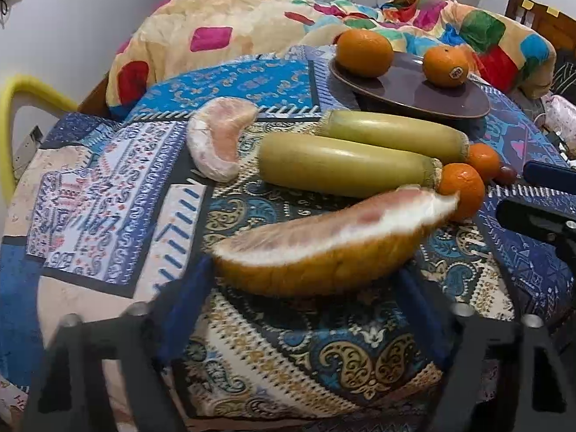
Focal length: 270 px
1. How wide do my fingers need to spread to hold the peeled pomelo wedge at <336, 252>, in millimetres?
About 33mm.
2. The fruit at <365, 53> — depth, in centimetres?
I'd estimate 25.9cm.
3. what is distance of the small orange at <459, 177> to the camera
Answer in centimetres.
Depth: 14.3cm.
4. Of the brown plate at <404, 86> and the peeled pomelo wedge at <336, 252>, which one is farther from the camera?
The more distant is the brown plate.
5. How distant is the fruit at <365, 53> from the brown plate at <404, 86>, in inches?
2.6in or so.
